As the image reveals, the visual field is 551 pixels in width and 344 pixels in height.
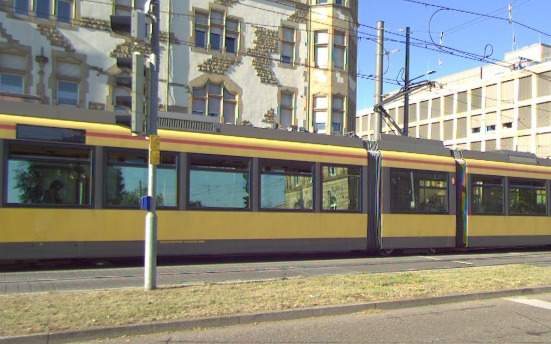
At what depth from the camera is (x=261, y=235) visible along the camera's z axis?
12798mm

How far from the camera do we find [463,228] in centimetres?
1601

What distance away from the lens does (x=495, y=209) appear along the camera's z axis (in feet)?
54.6

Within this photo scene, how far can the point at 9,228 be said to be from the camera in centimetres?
1047

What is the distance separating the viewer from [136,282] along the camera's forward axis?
802 centimetres

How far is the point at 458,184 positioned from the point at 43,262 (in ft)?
38.4

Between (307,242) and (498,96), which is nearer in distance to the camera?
(307,242)

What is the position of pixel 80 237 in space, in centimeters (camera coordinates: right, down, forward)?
(-399, 131, 1100)

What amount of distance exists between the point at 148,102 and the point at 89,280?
3.26 metres

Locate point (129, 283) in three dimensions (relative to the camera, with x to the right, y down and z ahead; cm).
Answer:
(-213, 158, 774)

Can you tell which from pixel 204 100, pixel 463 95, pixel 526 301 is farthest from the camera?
pixel 463 95

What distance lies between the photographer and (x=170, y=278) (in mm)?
9303

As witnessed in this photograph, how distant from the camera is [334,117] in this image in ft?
99.1

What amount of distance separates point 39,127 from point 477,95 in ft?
234

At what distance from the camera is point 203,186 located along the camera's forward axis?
12.2 m

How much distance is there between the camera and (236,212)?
12561mm

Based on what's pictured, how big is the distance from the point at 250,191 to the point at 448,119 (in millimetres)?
68310

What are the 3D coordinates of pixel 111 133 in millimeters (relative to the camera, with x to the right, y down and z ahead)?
(-3472, -775, 11424)

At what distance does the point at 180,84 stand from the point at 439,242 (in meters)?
16.2

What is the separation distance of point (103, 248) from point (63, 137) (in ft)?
7.66

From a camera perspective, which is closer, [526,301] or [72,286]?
[526,301]

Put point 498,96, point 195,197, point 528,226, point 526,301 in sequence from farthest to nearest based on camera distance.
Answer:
point 498,96
point 528,226
point 195,197
point 526,301

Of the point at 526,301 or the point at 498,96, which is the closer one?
the point at 526,301
